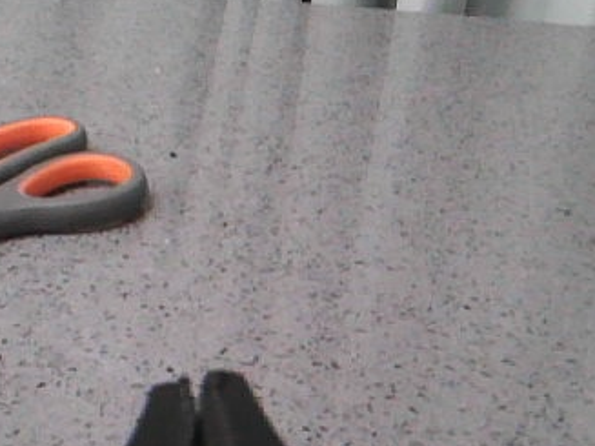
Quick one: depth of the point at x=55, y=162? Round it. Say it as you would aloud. Thirty-two centimetres
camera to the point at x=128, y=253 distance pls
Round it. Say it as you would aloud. Thirty centimetres
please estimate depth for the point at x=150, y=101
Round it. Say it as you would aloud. Forty-two centimetres
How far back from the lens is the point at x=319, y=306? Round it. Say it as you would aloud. Twenty-eight centimetres
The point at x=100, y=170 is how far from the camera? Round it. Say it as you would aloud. Thirty-three centimetres
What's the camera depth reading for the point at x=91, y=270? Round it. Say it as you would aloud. Twenty-eight centimetres
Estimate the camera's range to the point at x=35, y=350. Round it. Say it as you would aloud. Twenty-five centimetres
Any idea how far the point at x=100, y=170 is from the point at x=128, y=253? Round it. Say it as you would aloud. Five centimetres
